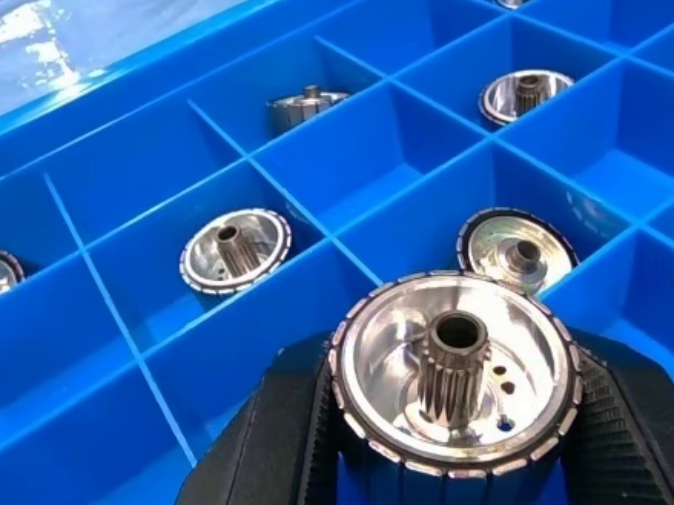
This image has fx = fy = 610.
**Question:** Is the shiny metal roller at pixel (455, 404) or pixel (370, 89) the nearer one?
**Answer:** the shiny metal roller at pixel (455, 404)

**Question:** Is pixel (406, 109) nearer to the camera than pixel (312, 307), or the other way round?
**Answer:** pixel (312, 307)

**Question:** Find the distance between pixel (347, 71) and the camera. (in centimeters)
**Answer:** 22.4 centimeters

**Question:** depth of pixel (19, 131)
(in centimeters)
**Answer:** 19.5 centimeters

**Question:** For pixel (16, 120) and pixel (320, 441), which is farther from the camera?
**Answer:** pixel (16, 120)

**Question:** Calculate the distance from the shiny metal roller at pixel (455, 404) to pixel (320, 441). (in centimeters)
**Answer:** 1.8 centimeters

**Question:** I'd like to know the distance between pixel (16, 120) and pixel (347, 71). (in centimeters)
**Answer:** 11.0 centimeters

